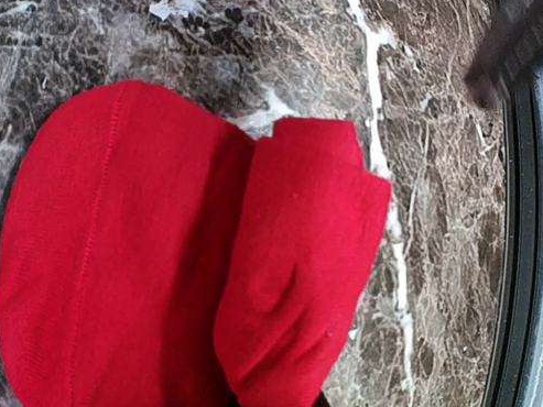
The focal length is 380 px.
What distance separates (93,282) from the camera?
0.074 meters

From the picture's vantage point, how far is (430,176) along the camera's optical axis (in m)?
0.140

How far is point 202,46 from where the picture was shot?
0.099 metres

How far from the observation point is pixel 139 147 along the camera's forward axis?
80 millimetres

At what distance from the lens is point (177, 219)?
0.083 metres

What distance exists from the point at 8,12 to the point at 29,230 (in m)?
0.059

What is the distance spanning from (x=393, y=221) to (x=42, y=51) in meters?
0.121

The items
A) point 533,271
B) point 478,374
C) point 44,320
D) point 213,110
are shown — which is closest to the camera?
point 44,320

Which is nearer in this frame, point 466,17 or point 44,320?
point 44,320

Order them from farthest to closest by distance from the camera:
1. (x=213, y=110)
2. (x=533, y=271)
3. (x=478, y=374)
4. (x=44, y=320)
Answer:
1. (x=533, y=271)
2. (x=478, y=374)
3. (x=213, y=110)
4. (x=44, y=320)

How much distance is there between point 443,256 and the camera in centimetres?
14.1

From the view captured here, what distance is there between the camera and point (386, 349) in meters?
0.124

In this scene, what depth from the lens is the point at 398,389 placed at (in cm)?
12.7

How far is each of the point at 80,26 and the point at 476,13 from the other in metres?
0.201

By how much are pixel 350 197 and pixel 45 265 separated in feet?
0.217

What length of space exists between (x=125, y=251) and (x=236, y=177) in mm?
31

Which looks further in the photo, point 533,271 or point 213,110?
point 533,271

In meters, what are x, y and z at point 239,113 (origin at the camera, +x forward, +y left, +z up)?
(0.103, 0.009, 0.025)

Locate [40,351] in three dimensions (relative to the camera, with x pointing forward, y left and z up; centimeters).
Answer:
(6.7, 5.0, -3.2)

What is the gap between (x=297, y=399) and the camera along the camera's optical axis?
2.63 inches

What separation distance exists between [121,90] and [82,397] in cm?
7.0

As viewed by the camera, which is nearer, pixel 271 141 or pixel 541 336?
pixel 271 141

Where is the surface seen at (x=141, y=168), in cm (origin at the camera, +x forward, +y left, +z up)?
(8.0, 2.9, 0.8)
